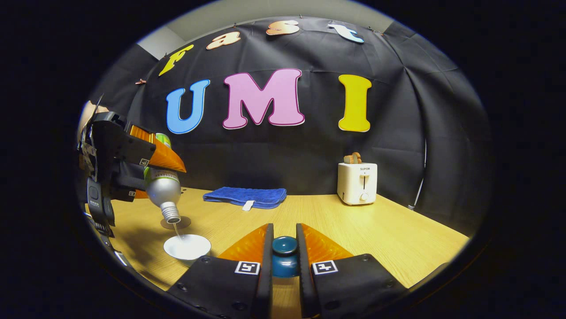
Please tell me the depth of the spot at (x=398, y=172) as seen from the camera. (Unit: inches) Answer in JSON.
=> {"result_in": 20.7}
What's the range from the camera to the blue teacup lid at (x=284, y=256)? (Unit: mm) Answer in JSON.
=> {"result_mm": 89}
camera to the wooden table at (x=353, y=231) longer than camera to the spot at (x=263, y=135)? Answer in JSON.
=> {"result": false}
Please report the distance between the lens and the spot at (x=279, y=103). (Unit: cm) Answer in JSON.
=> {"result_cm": 57.6}
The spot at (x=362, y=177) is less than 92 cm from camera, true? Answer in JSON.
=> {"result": true}
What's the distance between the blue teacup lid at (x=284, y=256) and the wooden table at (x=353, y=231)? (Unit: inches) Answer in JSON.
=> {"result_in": 11.1}
